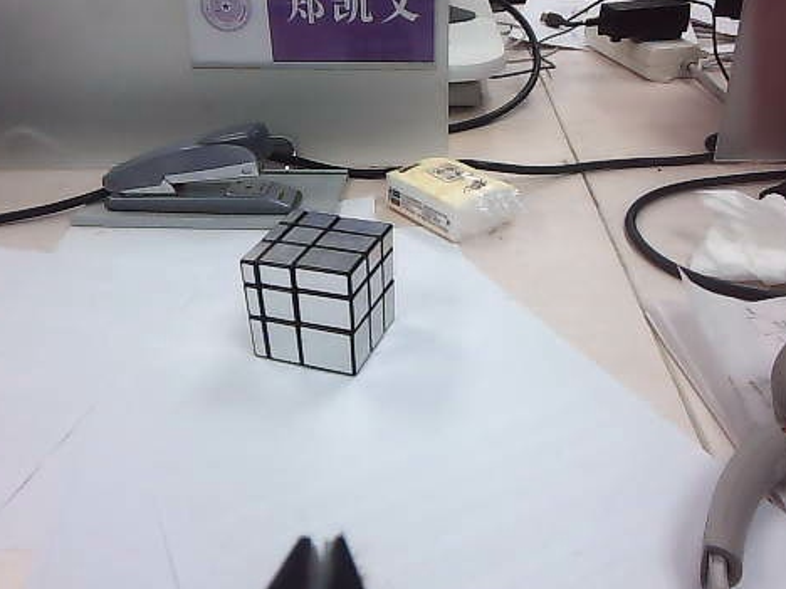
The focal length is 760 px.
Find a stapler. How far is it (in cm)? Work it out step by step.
Location: (207, 177)
Edge pixels: (202, 138), (202, 212)
Span in pixels = 212 - 138 = 74 px
True span ≈ 5.1 cm
Depth = focal length * true span / span in pixels = 760 * 5.1 / 74 = 52.4 cm
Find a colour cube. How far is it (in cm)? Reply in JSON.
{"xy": [319, 294], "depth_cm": 35.7}
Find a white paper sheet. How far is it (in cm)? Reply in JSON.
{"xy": [518, 505], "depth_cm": 30.0}
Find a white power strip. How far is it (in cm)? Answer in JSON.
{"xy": [659, 61], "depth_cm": 78.7}
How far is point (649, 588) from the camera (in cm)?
26.7
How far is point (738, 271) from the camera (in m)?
0.440
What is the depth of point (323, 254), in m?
0.365
